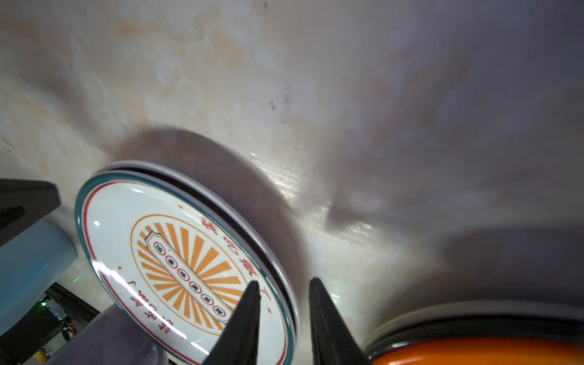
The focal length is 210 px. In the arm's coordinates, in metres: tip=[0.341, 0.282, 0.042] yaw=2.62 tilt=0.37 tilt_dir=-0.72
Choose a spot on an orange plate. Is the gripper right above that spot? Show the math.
Orange plate: at (477, 351)
Going straight down, the gripper lands at: (301, 244)
Offset right in the image ~ 0.074 m
Offset up in the image ~ -0.001 m
Image right, in the arm's axes = (cos(yaw), sin(yaw)) = (cos(2.62), sin(2.62)) = (-0.867, 0.498)
Image up, in the arm's axes = (-sin(yaw), cos(yaw)) = (-0.498, -0.867)
Move = offset right * image right + offset up * image up = 0.074 * (-0.867, 0.498) + (-0.001) * (-0.498, -0.867) = (-0.064, 0.038) m
Goal = tip + move = (0.341, 0.282) + (-0.064, 0.038) = (0.277, 0.320) m
Distance to move = sqrt((-0.064)**2 + 0.038**2) = 0.074 m
Lined up (within 0.02 m)? 0.074 >= 0.02, so no
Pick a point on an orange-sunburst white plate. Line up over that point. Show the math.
Orange-sunburst white plate: at (175, 269)
Going straight down, the gripper lands at: (301, 244)
Offset right in the image ~ -0.097 m
Offset up in the image ~ -0.043 m
Image right, in the arm's axes = (cos(yaw), sin(yaw)) = (cos(2.62), sin(2.62)) = (-0.867, 0.498)
Image up, in the arm's axes = (-sin(yaw), cos(yaw)) = (-0.498, -0.867)
Move = offset right * image right + offset up * image up = -0.097 * (-0.867, 0.498) + (-0.043) * (-0.498, -0.867) = (0.106, -0.011) m
Goal = tip + move = (0.341, 0.282) + (0.106, -0.011) = (0.447, 0.271) m
Distance to move = sqrt(0.106**2 + (-0.011)**2) = 0.107 m
Lined up before moving (within 0.02 m)? 0.107 >= 0.02, so no
